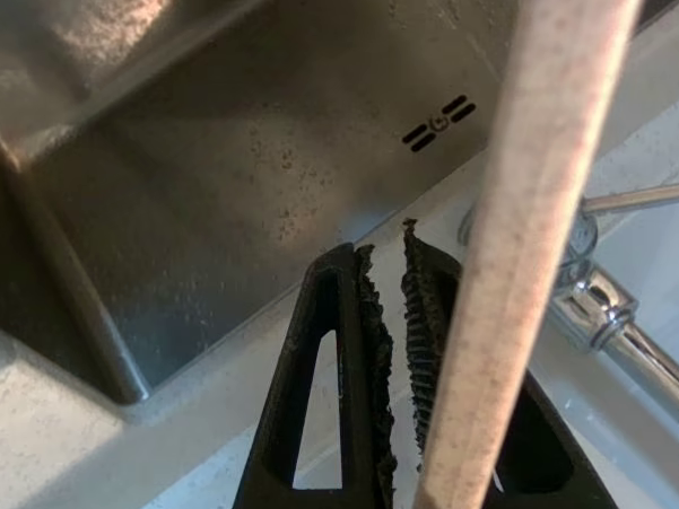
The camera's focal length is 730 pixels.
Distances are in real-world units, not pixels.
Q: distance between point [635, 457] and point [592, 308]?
I get 11.3 cm.
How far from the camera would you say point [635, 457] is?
Point [635, 457] sits about 46.6 cm away.
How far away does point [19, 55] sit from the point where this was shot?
45.1 cm or so.
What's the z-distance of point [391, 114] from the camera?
About 47.7 cm from the camera.
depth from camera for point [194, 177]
The depth is 47.3 cm.
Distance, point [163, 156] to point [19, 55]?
approx 10.6 cm
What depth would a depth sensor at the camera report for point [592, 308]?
Approximately 43.2 cm.
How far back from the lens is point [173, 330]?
The camera is 43.4 cm from point [173, 330].
